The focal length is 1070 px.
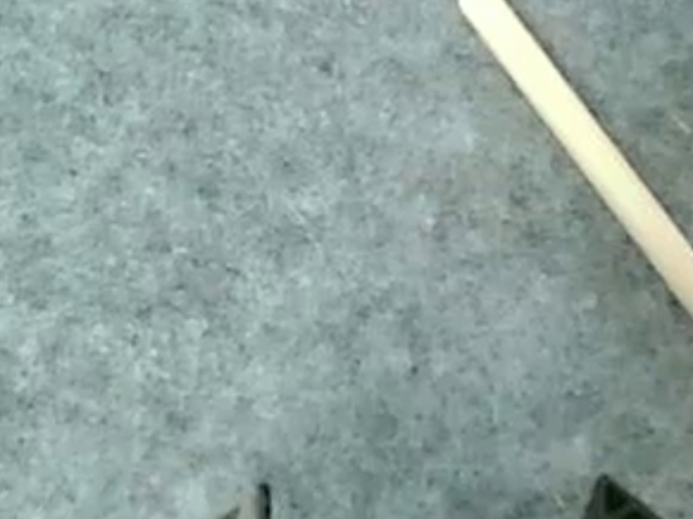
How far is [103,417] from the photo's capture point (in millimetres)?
157

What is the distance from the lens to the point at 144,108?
168mm

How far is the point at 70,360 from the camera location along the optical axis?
0.16 metres

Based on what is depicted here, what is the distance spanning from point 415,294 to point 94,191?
0.166 feet

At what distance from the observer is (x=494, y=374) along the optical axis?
0.16 meters

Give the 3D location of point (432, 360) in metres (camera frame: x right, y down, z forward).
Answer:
(0.013, 0.015, 0.160)

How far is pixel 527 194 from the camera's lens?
0.545 feet

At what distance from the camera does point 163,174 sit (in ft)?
0.54

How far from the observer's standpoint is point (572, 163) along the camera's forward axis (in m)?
0.17

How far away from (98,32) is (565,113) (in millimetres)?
72

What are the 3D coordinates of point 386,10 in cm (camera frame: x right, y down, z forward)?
(0.6, -3.8, 17.2)

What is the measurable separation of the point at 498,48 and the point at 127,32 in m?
0.06

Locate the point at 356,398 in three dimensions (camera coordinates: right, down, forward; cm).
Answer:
(0.1, 2.1, 15.8)

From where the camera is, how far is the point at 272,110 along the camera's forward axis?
6.63 inches

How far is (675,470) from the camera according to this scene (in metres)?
0.16

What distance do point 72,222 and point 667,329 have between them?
91 mm

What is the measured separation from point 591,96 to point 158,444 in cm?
8.5
